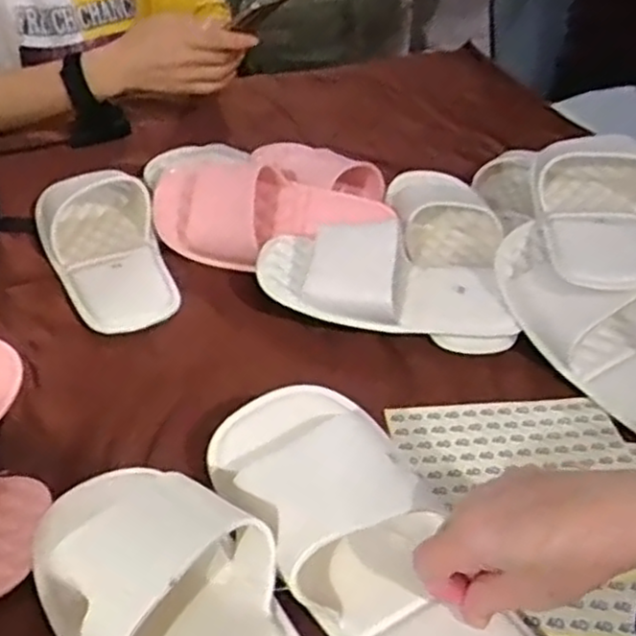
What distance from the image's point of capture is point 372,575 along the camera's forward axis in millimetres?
451

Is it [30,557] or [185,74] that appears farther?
[185,74]

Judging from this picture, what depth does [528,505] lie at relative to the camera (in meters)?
0.385

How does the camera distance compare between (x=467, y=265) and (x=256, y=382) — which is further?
(x=467, y=265)

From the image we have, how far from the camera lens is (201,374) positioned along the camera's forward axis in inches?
24.09

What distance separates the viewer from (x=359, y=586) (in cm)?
44.5

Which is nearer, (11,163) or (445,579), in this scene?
(445,579)

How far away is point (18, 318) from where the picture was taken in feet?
2.140

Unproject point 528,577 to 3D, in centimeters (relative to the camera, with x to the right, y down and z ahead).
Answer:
(10.5, 13.0, 37.9)

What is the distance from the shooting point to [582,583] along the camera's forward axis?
1.224 feet

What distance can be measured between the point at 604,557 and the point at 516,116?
0.772 meters

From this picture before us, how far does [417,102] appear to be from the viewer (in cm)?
105.7

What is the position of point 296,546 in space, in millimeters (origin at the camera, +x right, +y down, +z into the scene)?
(-12, 130, 428)

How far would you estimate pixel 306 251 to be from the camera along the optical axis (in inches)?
27.36

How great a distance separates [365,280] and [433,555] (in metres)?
0.274

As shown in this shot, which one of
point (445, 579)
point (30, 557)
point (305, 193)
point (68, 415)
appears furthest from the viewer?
point (305, 193)

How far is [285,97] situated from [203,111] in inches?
4.51

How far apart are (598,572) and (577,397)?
0.793 ft

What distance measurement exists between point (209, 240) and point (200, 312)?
8.3 centimetres

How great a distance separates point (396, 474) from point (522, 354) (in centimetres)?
20.4

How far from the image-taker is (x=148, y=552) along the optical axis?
0.409 meters

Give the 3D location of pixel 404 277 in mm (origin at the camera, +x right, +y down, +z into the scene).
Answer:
(75, -35, 665)

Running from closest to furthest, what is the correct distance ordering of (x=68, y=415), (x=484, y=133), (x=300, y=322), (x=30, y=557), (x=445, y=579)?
(x=445, y=579) → (x=30, y=557) → (x=68, y=415) → (x=300, y=322) → (x=484, y=133)
